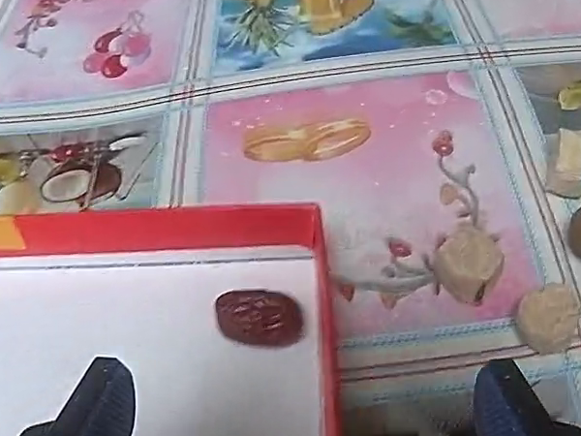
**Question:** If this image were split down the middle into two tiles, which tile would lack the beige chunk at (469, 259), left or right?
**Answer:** left

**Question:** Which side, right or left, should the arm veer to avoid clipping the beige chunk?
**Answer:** left

